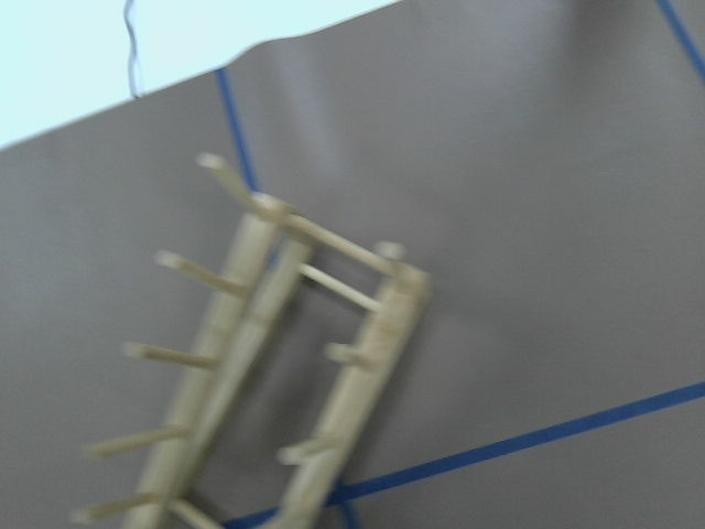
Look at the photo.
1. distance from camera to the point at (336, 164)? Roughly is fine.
About 47 centimeters
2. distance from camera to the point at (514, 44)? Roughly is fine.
About 47 centimeters
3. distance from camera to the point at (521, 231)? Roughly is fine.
About 42 centimeters
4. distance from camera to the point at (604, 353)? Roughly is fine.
About 39 centimeters
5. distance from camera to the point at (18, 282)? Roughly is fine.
About 50 centimeters
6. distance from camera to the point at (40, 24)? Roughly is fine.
About 70 centimeters
